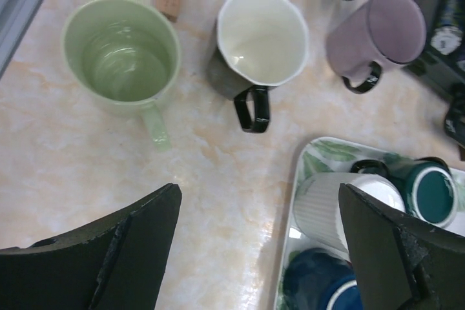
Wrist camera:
Tapping the teal mug at x=420, y=177 on its right edge sends it which way, away from the centre or toward the centre of the image?
A. toward the centre B. away from the centre
-> A
Using screen coordinates where y increases downward, is the dy needed to move a cursor from the light green mug at x=121, y=48 to the teal mug at x=420, y=177 negative or positive?
A. positive B. negative
-> A
If the light green mug at x=121, y=48 were pushed a little toward the left edge of the frame, would it get farther from the centre?
A. yes B. no
-> A
If a scanner swept across the photo starting from its left edge, which would it reach first, the teal mug at x=420, y=177 or the light green mug at x=121, y=48?
A. the teal mug B. the light green mug
-> B
If an object sitting exactly at the photo's centre swapped places with the white mug at x=317, y=216, which way would that object move, right or left?
A. right B. left
-> A
